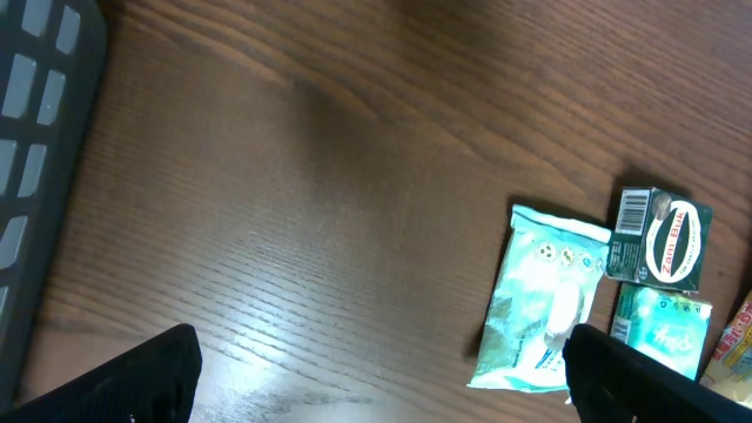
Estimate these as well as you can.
What side-to-side motion aligns the claw with the barcode seen at (632, 209)? Roughly is fine. Don't use digits.
seventeen centimetres right
How far is the snack bag seen at (726, 377) displaced vertically from the end effector's aim, in the end effector frame? Roughly is fine. Don't use digits.
sixteen centimetres down
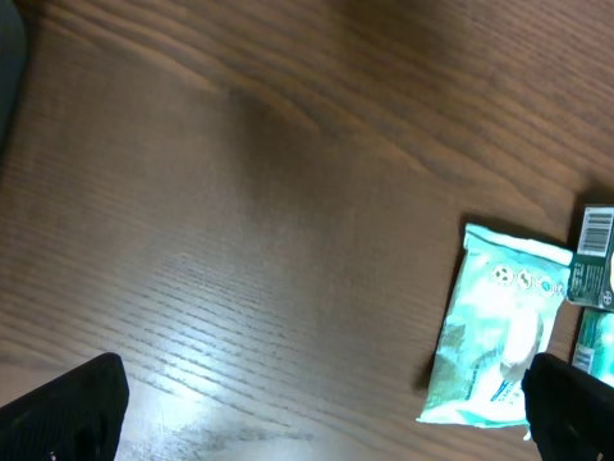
What side-to-side motion aligns the claw with the white-green package seen at (513, 277)? Roughly is fine. Don't use digits.
eleven centimetres right
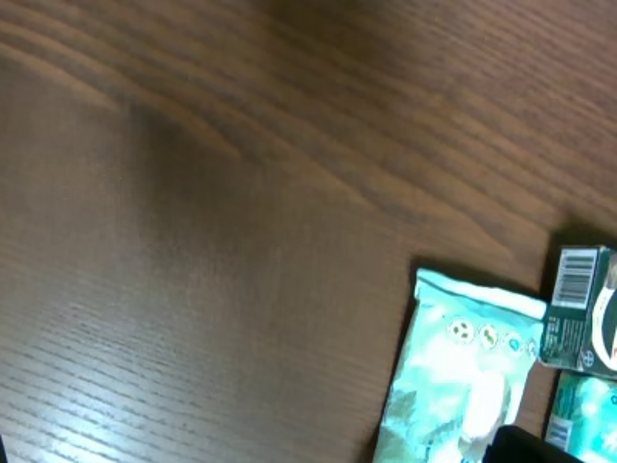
What side-to-side motion aligns the claw with the barcode seen at (579, 260)? Roughly is fine. Don't use digits.
eighteen centimetres right
